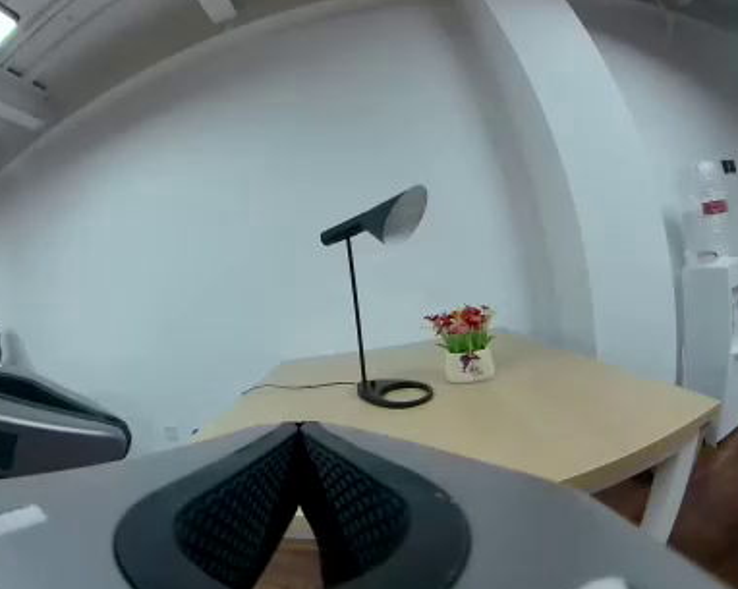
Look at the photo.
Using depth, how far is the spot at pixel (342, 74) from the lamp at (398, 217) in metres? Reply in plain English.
Best guess: 1.16 m.
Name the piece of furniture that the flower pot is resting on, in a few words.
A light wooden table
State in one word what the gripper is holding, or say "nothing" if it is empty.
Nothing
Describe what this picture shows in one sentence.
A wide-angle view from a gripper shows a light wooden table with a dark desk lamp and a small pot of red flowers against a white wall, with a water dispenser off to the right.
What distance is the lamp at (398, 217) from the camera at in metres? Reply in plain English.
Estimated at 0.61 m.
